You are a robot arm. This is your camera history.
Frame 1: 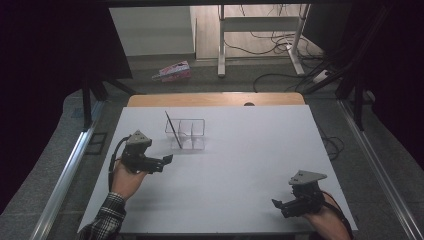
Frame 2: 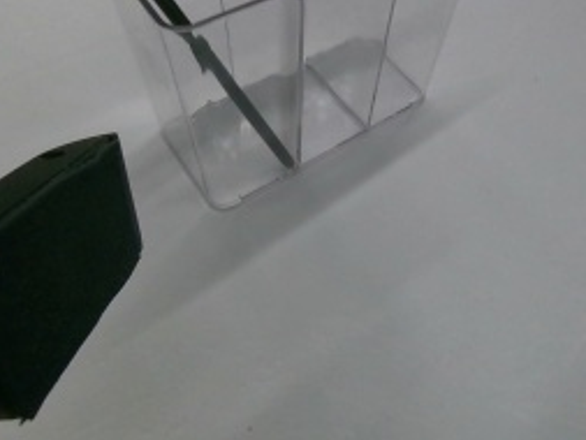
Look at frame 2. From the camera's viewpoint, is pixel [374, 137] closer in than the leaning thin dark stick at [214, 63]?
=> no
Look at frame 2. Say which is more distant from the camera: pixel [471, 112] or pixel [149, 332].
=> pixel [471, 112]
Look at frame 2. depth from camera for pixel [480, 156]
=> approx. 9.6 in
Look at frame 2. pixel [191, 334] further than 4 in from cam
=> yes
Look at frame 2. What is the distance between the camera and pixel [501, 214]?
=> approx. 8.9 in
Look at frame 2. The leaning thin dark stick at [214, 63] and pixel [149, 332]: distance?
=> approx. 4.2 in
